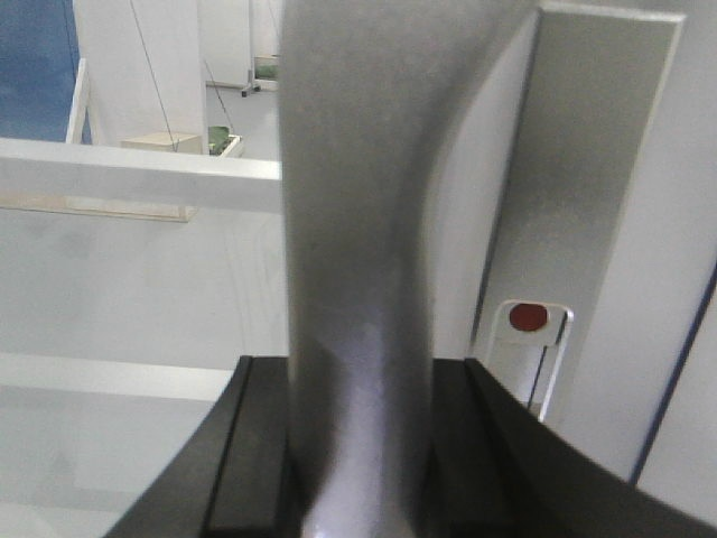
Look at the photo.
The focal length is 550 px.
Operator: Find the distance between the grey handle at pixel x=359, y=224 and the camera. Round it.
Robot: 7 centimeters.
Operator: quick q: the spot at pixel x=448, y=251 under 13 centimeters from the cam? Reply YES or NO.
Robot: NO.
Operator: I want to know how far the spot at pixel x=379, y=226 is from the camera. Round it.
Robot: 7 centimeters.
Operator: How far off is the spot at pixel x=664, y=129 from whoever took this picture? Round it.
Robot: 20 centimeters.
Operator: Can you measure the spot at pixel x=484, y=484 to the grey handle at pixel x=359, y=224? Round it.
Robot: 4 centimeters.
